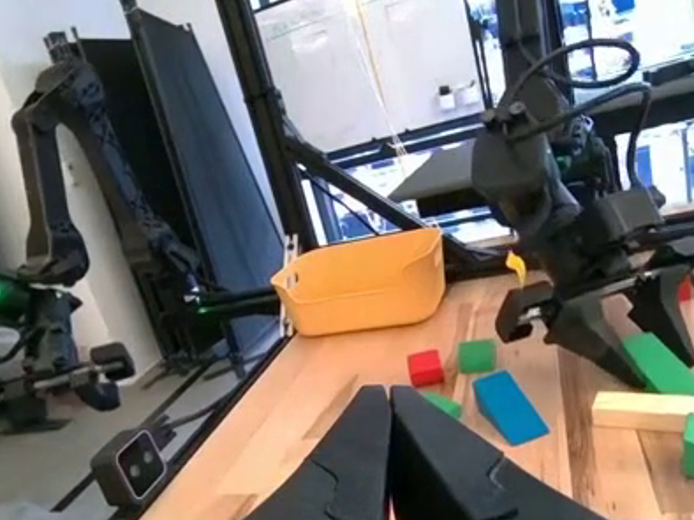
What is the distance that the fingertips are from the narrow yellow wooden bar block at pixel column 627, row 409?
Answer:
33.3 cm away.
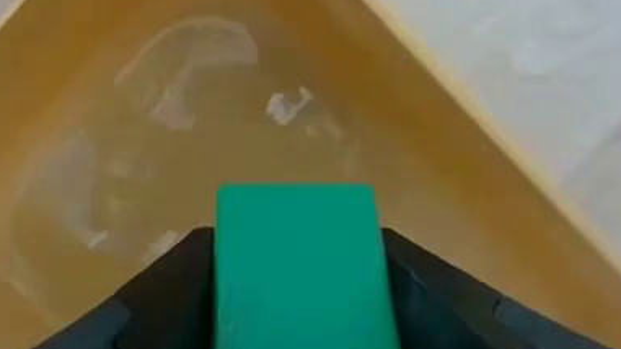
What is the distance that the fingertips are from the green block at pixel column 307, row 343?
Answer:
2.7 cm away.
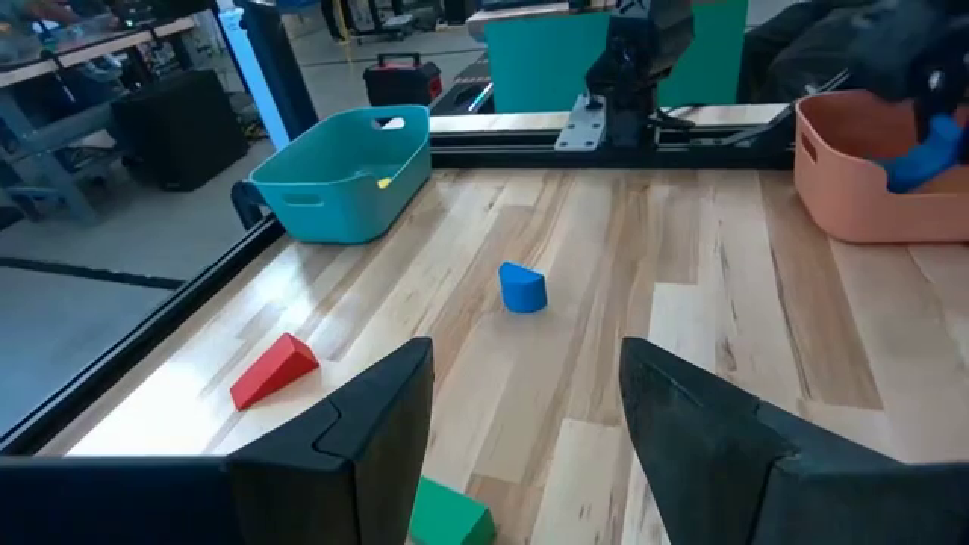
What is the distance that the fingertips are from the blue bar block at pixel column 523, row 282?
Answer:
26.7 cm away.
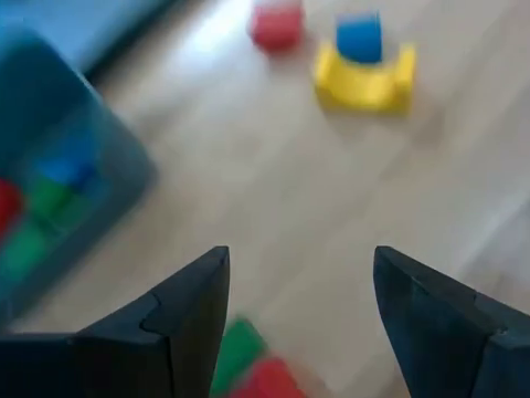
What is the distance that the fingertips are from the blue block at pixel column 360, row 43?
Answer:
19.5 cm away.
